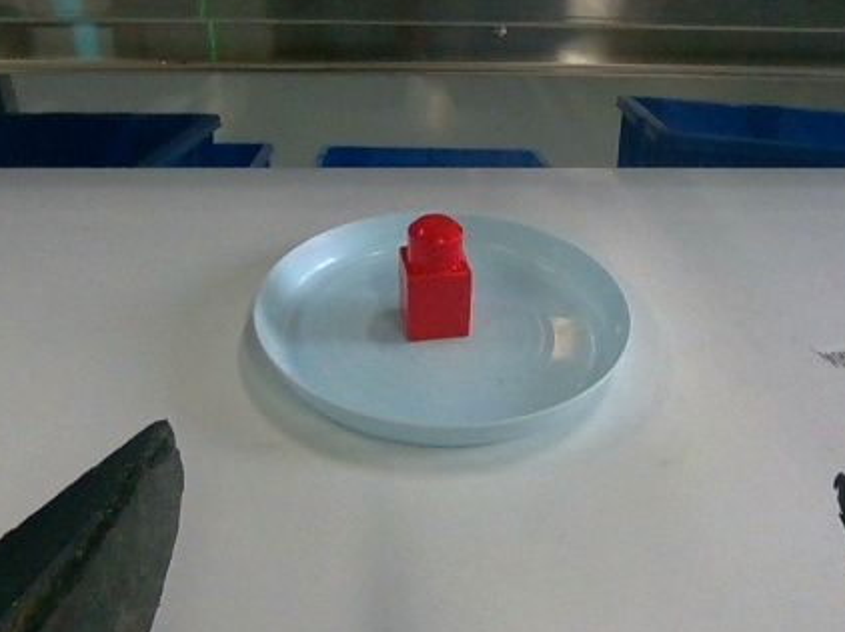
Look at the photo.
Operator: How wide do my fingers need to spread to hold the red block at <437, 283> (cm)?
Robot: 3.2 centimeters wide.
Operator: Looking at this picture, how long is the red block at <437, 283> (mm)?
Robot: Looks like 62 millimeters.
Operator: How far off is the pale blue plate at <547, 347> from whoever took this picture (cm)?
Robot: 39.7 centimeters or so.
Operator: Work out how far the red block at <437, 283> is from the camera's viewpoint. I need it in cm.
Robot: Estimated at 38.2 centimeters.
